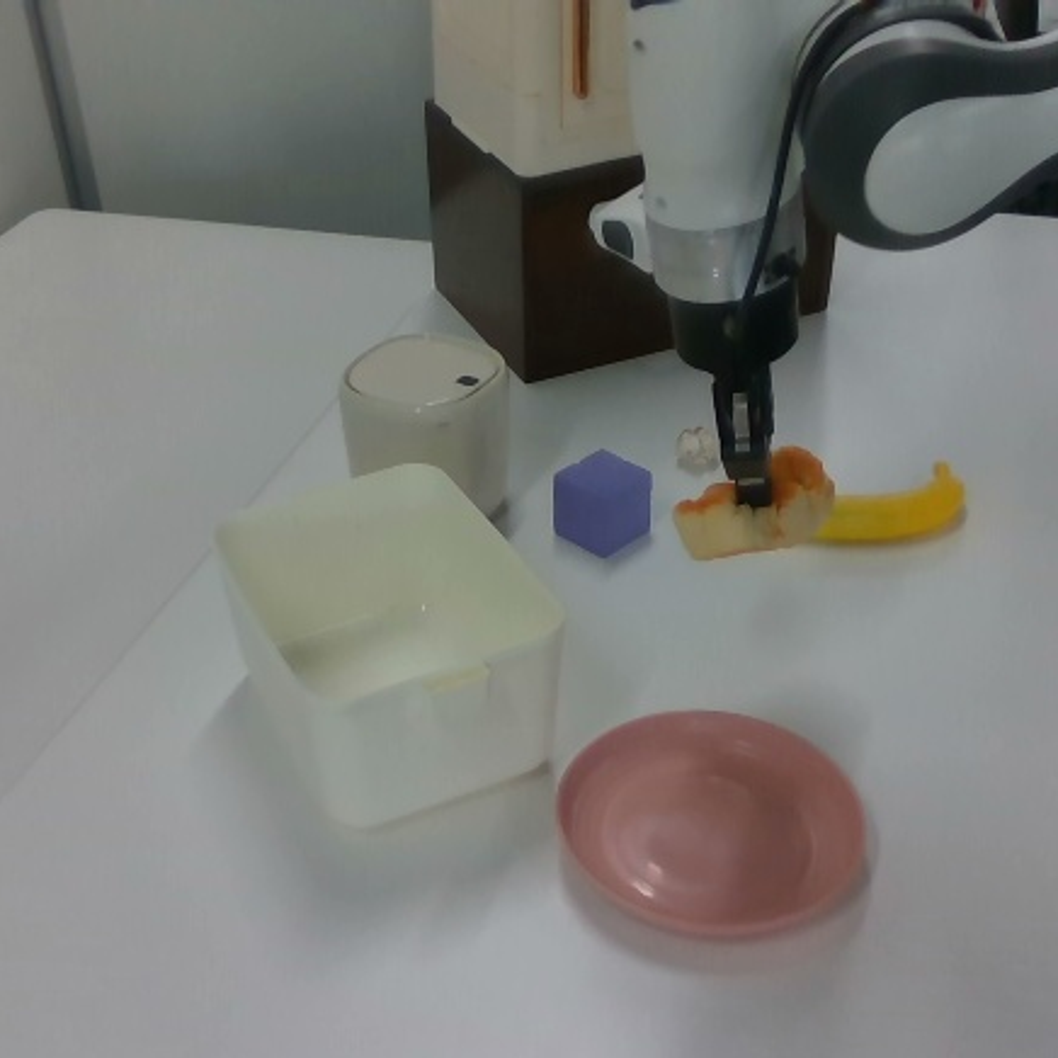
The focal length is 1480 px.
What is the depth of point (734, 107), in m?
0.760
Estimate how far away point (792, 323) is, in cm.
87.5
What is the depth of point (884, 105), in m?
0.685
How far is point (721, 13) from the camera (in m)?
0.733
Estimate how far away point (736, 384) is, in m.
0.883
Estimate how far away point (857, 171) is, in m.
0.699
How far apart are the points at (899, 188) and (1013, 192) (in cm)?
6.3
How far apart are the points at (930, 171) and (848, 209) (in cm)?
4.3
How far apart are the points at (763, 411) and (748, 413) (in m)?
0.026
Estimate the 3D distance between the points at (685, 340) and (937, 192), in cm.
21.0
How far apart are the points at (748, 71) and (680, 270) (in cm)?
12.1
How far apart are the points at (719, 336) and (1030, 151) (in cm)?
21.1
